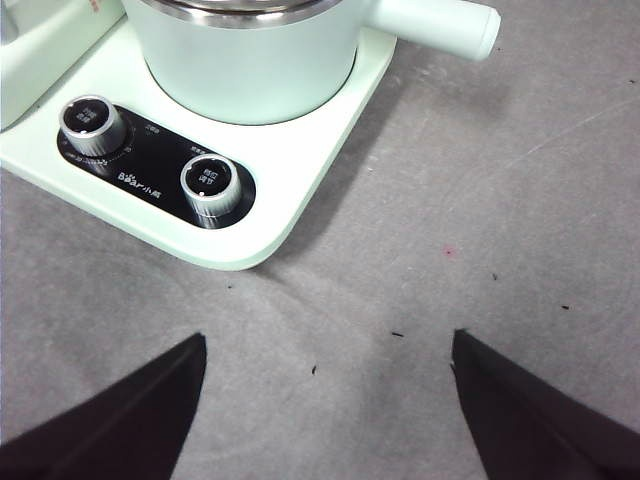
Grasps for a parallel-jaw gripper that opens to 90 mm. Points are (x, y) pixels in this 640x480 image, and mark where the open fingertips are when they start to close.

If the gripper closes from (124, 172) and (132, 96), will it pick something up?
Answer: No

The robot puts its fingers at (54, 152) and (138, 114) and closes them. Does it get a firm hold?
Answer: Yes

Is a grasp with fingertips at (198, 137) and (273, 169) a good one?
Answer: No

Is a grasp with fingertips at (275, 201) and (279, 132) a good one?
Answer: No

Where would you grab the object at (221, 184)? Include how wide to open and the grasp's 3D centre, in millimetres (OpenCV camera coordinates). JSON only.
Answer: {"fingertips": [[150, 173], [277, 201]], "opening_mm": 80, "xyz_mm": [-70, -32, 278]}

